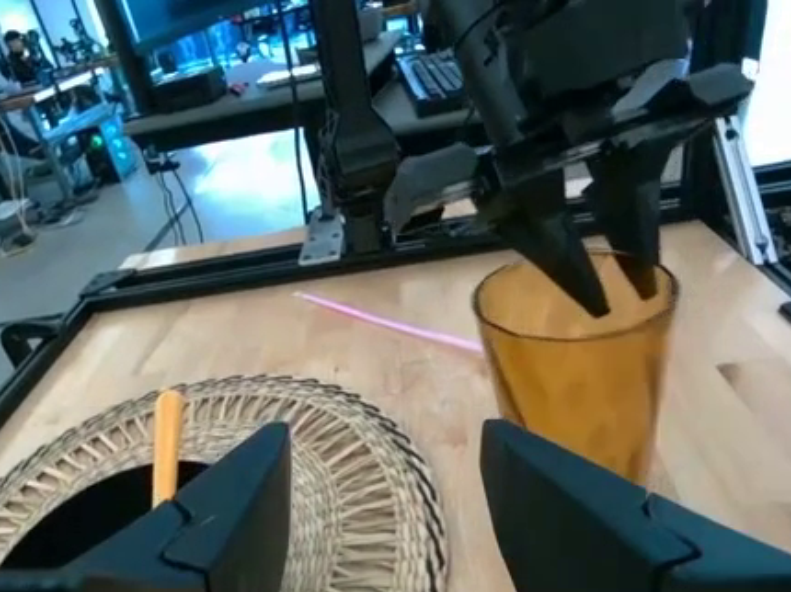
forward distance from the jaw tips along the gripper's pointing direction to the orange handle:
10.0 inches
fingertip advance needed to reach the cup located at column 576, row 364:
5.6 inches
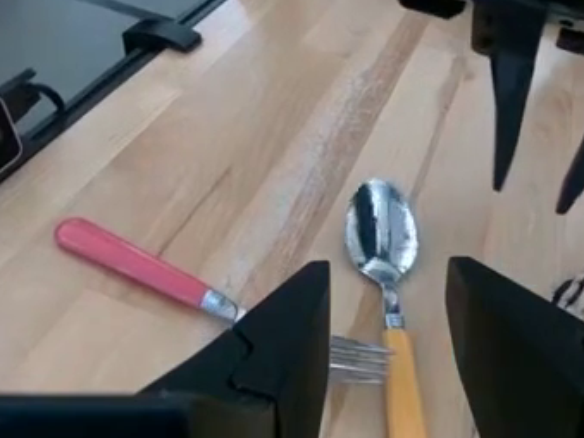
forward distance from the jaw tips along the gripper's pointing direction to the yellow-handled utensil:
7.6 inches
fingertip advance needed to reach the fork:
5.0 inches
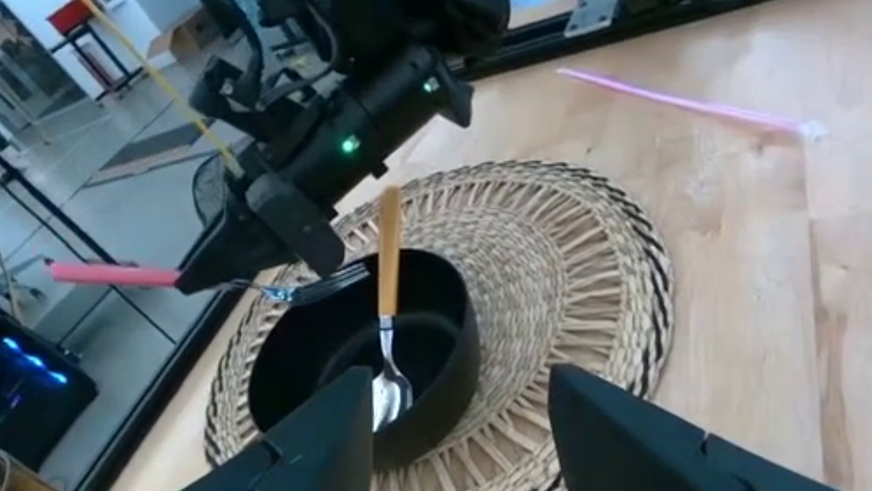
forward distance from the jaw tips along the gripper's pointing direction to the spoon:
9.0 inches
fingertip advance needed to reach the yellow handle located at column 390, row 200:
11.3 inches
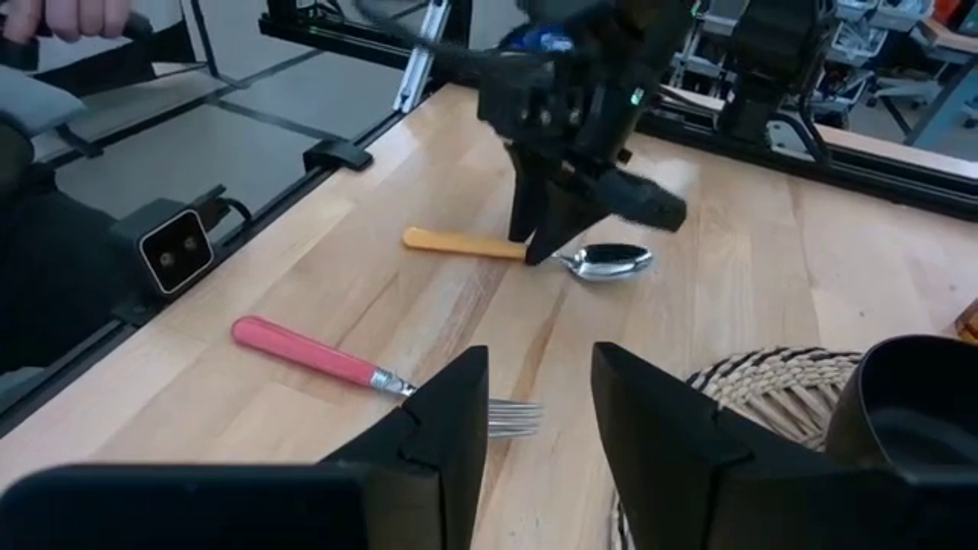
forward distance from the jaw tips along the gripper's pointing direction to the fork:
6.7 inches
